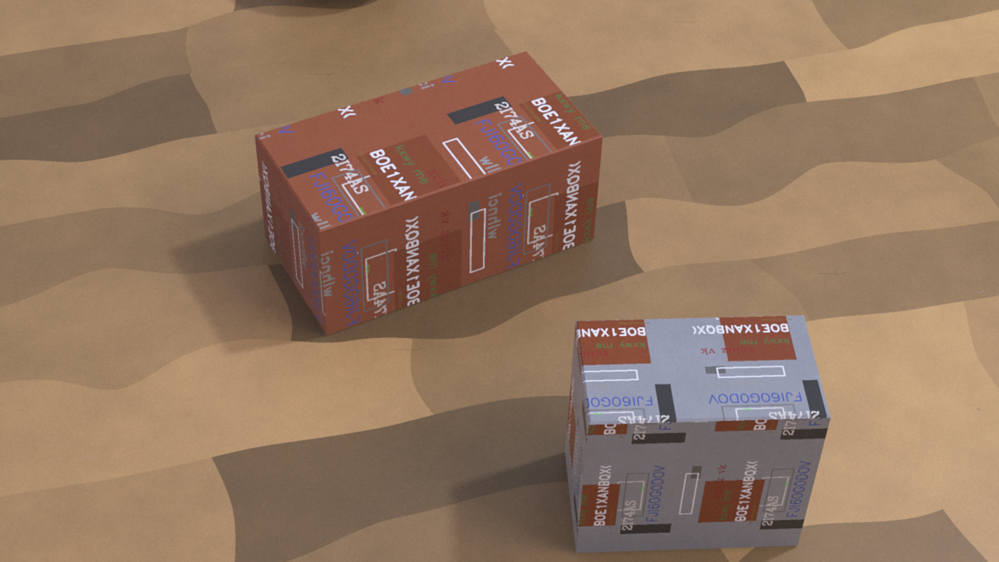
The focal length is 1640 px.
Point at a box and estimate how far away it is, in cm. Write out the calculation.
Position in the image: (427, 189)
Endpoints: (268, 242), (598, 132)
Span in the image = √((598 − 268)² + (242 − 132)²) = 348 px
Physical span ≈ 16.0 cm
Depth = focal length × physical span ÷ span in the image = 1640 × 16.0 ÷ 348 = 75.4 cm
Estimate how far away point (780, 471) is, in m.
0.62
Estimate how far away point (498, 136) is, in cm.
72.8
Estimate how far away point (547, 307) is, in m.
0.74
